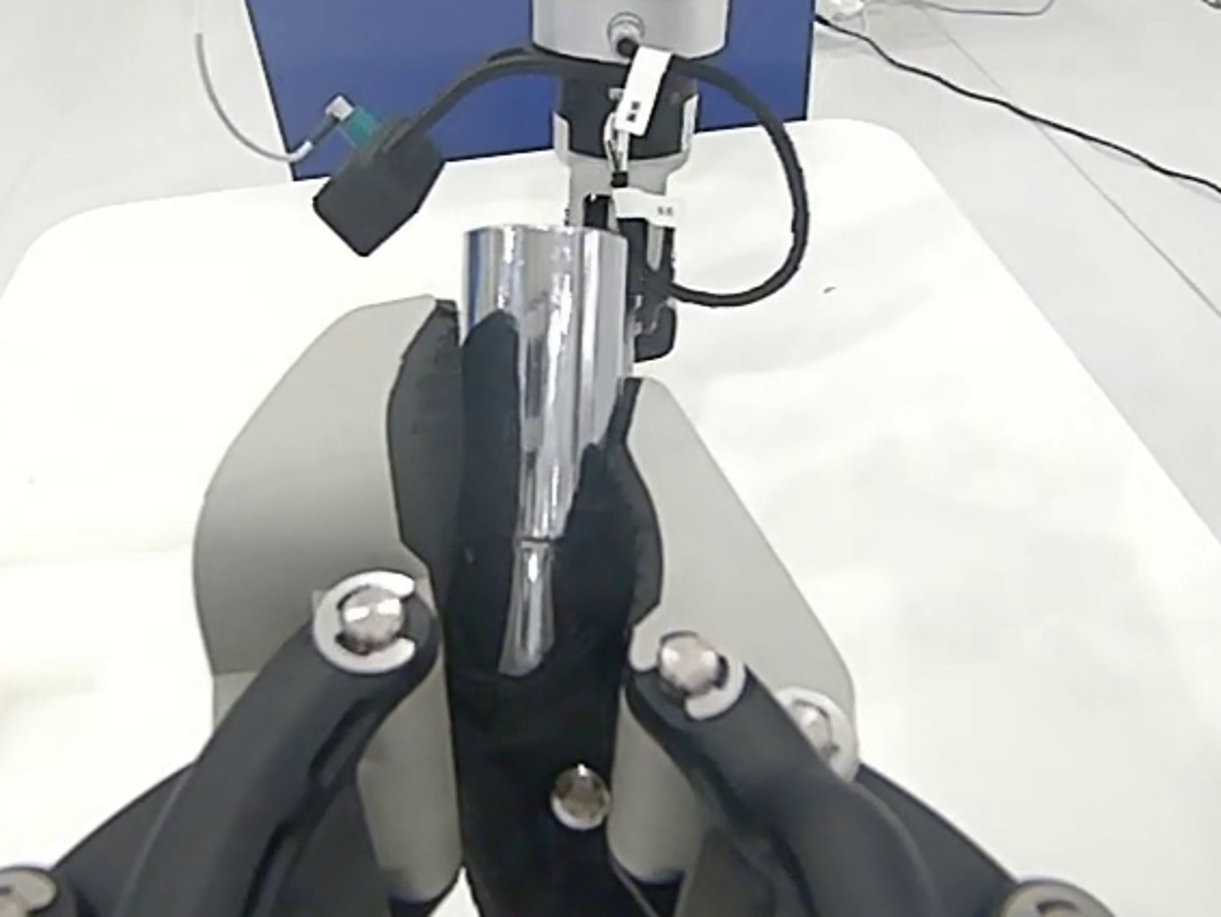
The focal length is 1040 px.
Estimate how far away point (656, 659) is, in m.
0.09
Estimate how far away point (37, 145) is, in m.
2.22
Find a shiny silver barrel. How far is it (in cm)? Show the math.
Position in the image: (559, 285)
Edge pixels: (545, 227), (545, 654)
Apparent span = 654 − 227 = 427 px
Physical span ≈ 4.9 cm
Distance from the camera = focal length × physical span ÷ apparent span = 1040 × 4.9 ÷ 427 = 11.9 cm
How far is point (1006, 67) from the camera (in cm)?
212.5
